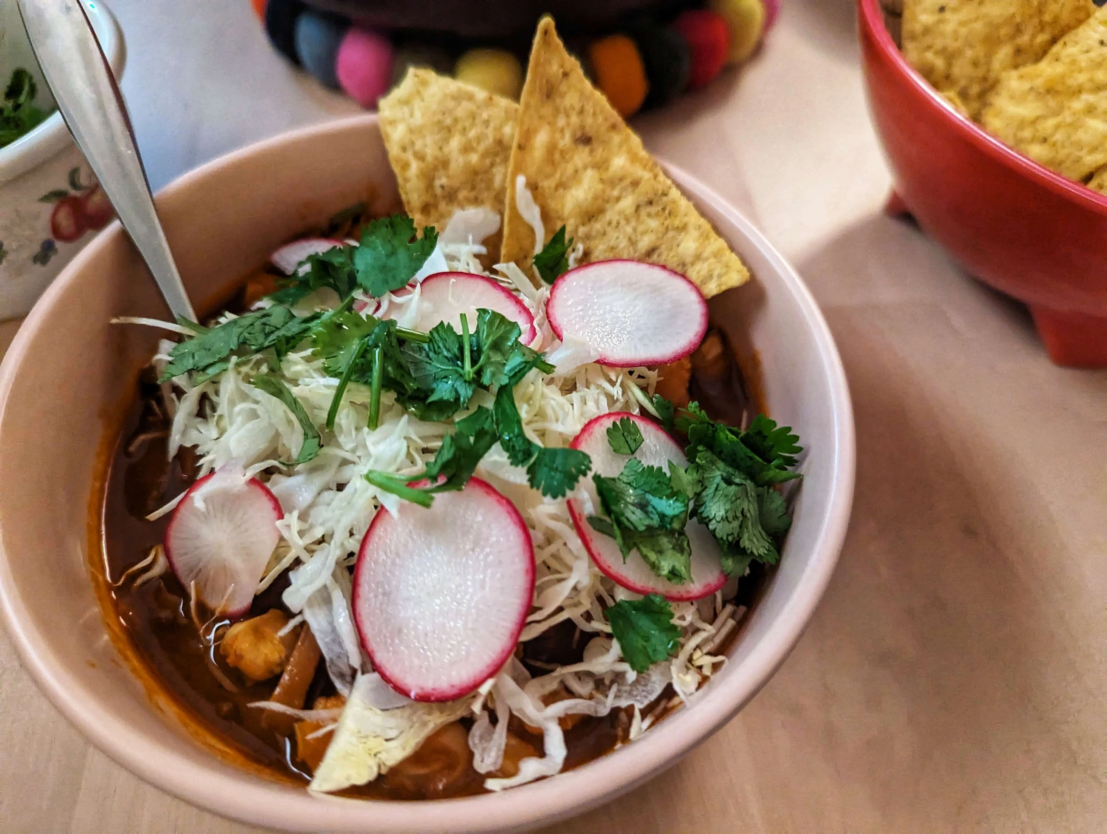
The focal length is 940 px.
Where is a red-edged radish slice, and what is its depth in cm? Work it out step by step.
Position in the image: (444, 590)
Edge pixels: (406, 695), (484, 482)
Size in the image = sqrt((484 - 406)^2 + (695 - 482)^2) = 227 px
Real size ≈ 3.7 cm
Distance = focal length * real size / size in the image = 940 * 3.7 / 227 = 15.3 cm
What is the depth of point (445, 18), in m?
0.229
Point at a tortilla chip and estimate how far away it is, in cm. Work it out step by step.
Position in the image: (602, 180)
Edge pixels: (523, 89), (708, 297)
Size in the image = sqrt((708 - 523)^2 + (297 - 89)^2) = 278 px
Real size ≈ 5.9 cm
Distance = focal length * real size / size in the image = 940 * 5.9 / 278 = 19.9 cm
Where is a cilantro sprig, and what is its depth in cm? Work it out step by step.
Position in the image: (699, 492)
Edge pixels: (588, 519), (798, 474)
Size in the image = sqrt((798 - 588)^2 + (519 - 474)^2) = 215 px
Real size ≈ 3.7 cm
Distance = focal length * real size / size in the image = 940 * 3.7 / 215 = 16.2 cm
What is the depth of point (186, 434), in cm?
18.3
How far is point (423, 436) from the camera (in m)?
0.169
